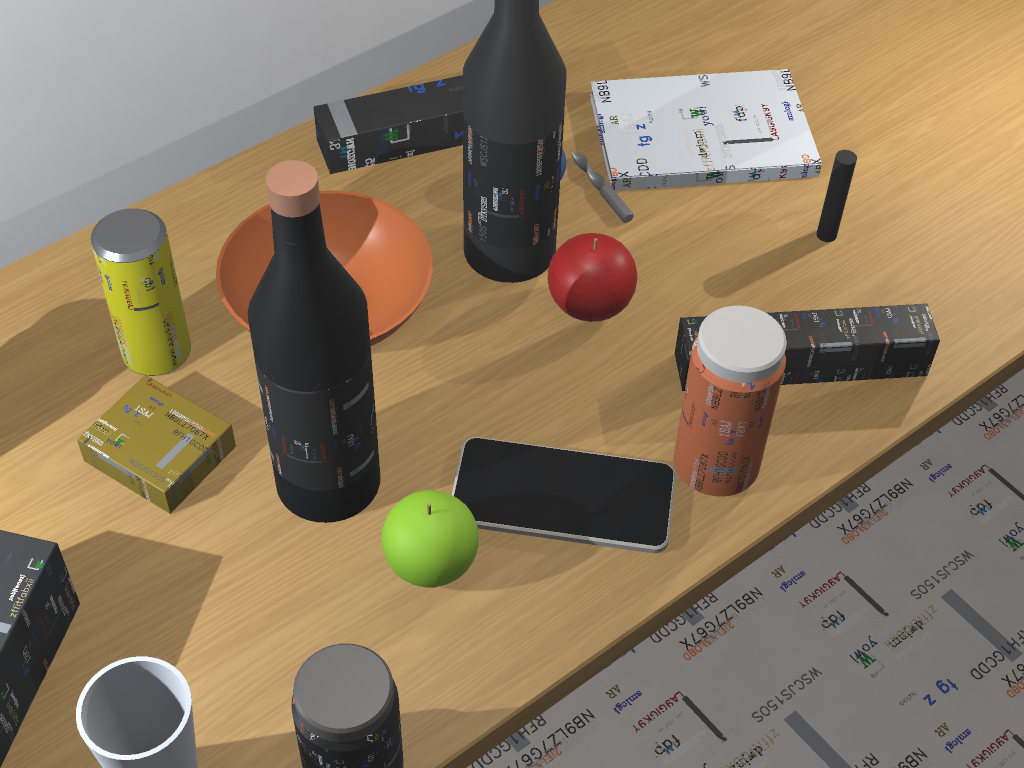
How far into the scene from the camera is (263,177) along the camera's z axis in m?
1.334

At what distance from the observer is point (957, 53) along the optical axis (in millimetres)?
1457

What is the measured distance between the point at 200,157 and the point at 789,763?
0.917m

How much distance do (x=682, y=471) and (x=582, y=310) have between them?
0.514 feet

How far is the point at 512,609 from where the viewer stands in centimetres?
107.4

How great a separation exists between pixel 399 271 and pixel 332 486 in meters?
0.232

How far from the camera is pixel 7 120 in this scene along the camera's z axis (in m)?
1.430

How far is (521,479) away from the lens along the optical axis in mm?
1133

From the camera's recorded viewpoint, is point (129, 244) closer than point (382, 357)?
Yes

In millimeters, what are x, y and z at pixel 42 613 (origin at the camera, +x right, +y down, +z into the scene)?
(-303, 148, 1009)

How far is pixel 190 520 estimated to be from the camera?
3.656ft

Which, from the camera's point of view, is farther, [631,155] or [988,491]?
[988,491]

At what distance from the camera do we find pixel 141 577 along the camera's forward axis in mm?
1084

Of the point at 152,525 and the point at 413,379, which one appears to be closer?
the point at 152,525

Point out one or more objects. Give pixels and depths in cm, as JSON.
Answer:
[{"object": "cylinder", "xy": [836, 195], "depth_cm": 125.9}, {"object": "box", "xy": [157, 443], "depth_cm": 112.1}]

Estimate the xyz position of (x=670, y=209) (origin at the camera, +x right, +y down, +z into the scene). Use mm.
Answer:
(134, -147, 1321)

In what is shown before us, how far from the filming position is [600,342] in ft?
4.025

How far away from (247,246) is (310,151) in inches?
6.08
